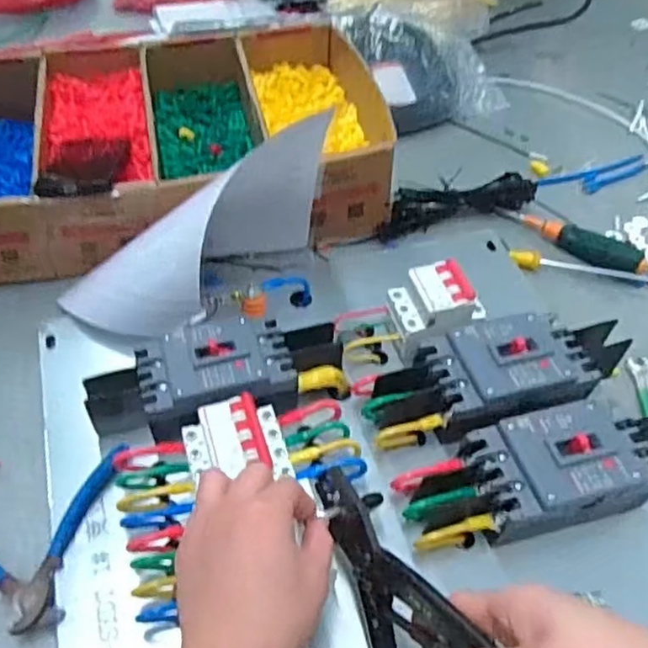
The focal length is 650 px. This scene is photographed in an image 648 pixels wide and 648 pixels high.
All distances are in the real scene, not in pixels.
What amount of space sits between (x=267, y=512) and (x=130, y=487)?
0.172 meters

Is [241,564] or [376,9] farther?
[376,9]

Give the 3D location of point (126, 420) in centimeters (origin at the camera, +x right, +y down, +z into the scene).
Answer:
(-17.7, 8.7, 56.5)

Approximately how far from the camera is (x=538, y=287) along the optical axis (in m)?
0.739

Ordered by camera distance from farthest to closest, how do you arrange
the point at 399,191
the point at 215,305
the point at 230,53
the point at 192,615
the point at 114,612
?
the point at 230,53 > the point at 399,191 > the point at 215,305 > the point at 114,612 > the point at 192,615

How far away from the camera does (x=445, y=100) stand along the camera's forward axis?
96.9cm

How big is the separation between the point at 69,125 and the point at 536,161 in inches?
23.57

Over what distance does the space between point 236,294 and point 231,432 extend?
0.622ft

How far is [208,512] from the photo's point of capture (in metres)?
0.408

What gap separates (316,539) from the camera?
42.8 centimetres

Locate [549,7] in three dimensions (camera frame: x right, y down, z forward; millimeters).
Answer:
(369, -524, 1168)

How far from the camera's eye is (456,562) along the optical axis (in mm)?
515

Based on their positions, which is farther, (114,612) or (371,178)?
(371,178)

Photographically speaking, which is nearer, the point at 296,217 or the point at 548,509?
the point at 548,509

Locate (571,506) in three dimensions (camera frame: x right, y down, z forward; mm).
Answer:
(177, 133, 493)

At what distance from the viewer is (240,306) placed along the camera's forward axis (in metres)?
0.640

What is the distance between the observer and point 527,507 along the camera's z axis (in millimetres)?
488

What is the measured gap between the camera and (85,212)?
667 millimetres

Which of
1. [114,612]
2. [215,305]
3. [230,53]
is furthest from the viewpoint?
[230,53]

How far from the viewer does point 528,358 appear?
562 mm

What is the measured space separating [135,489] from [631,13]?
1129mm

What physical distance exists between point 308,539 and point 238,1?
40.66 inches

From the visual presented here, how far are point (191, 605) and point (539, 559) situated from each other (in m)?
0.287
